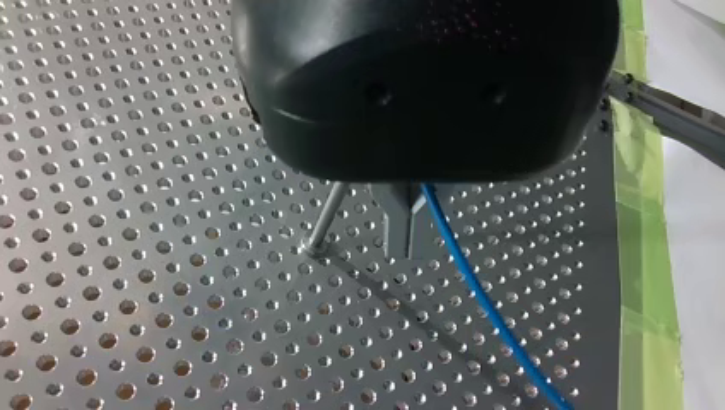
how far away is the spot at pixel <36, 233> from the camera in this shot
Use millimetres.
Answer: Looks like 287 millimetres.
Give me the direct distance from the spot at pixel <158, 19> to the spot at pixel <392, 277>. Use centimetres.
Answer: Close to 26.1 centimetres.
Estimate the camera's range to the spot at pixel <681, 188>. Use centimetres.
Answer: Roughly 47.6 centimetres.
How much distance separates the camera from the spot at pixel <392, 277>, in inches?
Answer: The depth is 13.4 inches.
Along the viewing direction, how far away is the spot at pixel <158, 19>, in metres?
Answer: 0.391 metres or so.
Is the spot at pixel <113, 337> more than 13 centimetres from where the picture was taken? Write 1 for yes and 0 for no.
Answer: 1
